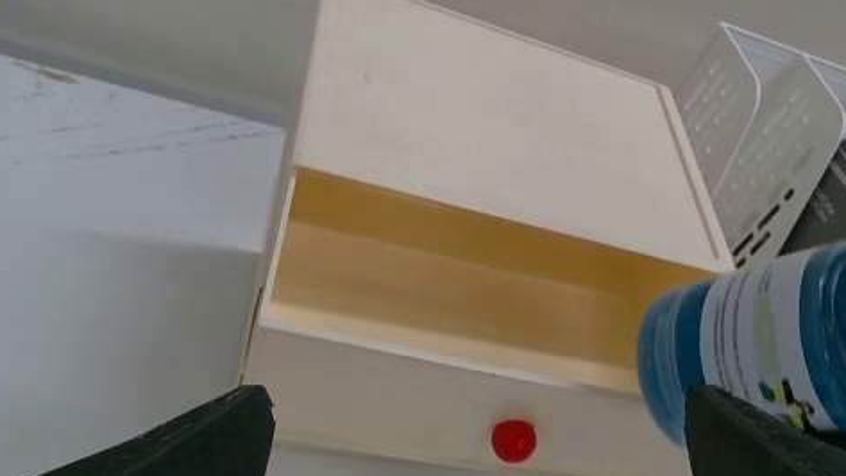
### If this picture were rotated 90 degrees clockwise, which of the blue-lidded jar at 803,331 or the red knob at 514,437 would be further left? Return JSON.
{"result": "the red knob"}

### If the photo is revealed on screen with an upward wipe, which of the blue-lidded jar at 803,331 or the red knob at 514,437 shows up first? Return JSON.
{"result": "the red knob"}

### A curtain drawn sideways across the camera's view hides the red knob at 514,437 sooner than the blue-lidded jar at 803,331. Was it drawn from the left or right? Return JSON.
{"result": "left"}

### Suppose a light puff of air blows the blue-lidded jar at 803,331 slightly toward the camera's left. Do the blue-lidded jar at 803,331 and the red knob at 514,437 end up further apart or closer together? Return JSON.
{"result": "closer together"}

